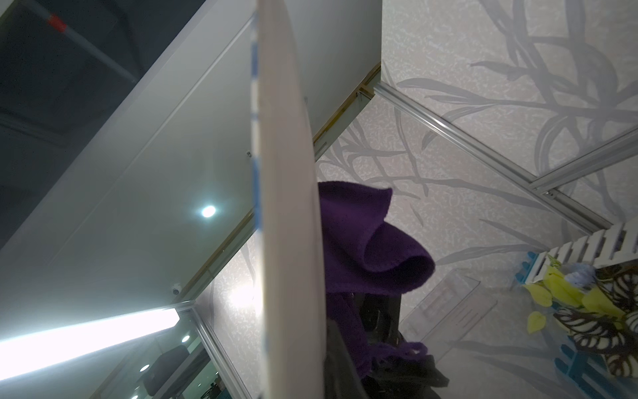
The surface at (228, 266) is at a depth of 84.3 cm.
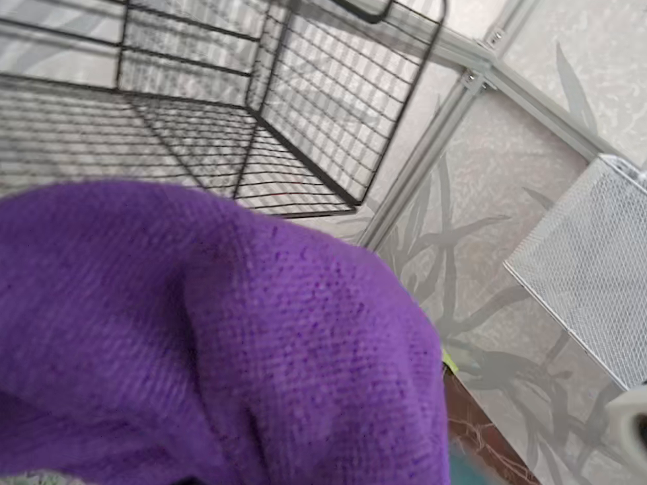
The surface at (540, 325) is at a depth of 70.1 cm.
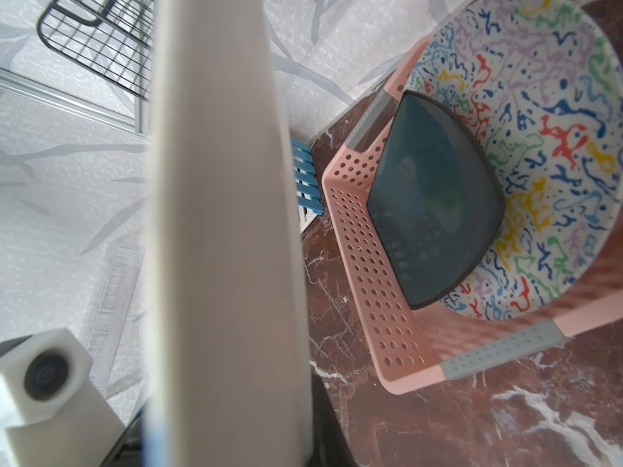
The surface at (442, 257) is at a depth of 27.1 cm.
